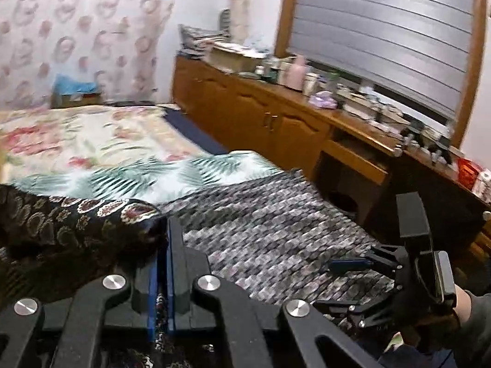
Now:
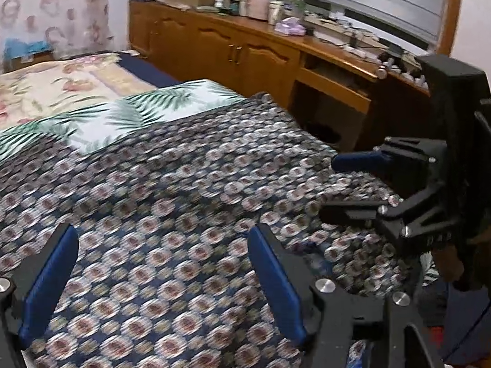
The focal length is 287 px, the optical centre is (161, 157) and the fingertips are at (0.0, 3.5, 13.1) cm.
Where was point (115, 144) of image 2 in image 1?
[188, 197]
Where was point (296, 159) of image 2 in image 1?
[316, 222]
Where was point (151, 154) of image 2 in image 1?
[215, 207]
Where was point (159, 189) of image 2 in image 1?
[222, 234]
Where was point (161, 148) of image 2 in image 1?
[222, 204]
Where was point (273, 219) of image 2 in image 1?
[296, 263]
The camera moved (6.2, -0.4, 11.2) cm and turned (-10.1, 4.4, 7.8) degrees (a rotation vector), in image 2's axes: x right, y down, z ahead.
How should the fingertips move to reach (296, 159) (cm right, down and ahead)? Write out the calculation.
In image 1: (316, 222)
Lens distortion: too large to triangulate
Depth by eye ≈ 32.5 cm
Right of the camera ≈ 16.5 cm
Down from the camera ≈ 0.2 cm
Offset = (right, down, depth) - fingertips = (16.5, 0.2, 32.5) - (0.0, 3.5, 13.1) = (16.5, -3.3, 19.4) cm
Between the fingers? no
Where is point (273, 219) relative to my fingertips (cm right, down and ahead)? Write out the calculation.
In image 1: (296, 263)
Lens distortion: too large to triangulate
Depth by eye ≈ 25.0 cm
Right of the camera ≈ 10.5 cm
Down from the camera ≈ 5.8 cm
Offset = (right, down, depth) - fingertips = (10.5, 5.8, 25.0) - (0.0, 3.5, 13.1) = (10.5, 2.3, 11.9) cm
Between the fingers? no
